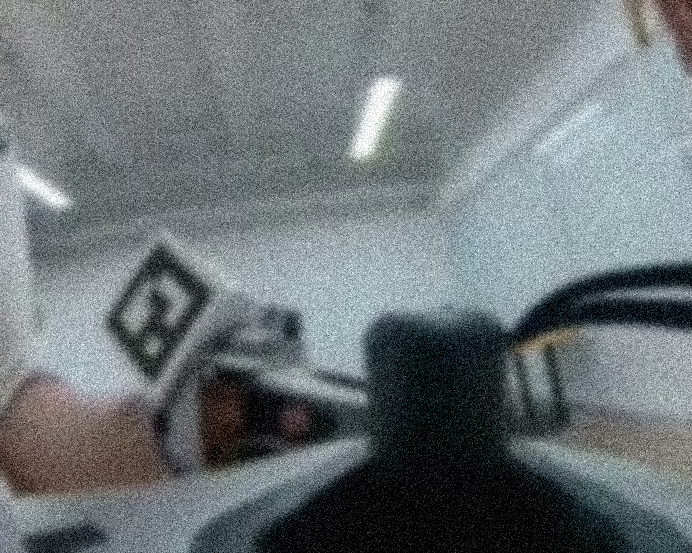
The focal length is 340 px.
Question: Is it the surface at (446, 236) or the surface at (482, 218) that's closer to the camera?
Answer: The surface at (482, 218)

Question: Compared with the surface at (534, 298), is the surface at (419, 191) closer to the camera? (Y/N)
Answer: N

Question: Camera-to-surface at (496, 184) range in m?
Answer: Roughly 3.15 meters

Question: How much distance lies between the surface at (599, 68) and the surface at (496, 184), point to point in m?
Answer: Roughly 1.59 meters

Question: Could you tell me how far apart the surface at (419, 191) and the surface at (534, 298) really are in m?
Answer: Roughly 2.35 meters

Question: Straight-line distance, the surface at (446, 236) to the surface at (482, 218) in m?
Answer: Roughly 1.02 meters

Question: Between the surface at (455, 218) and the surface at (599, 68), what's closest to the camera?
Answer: The surface at (599, 68)

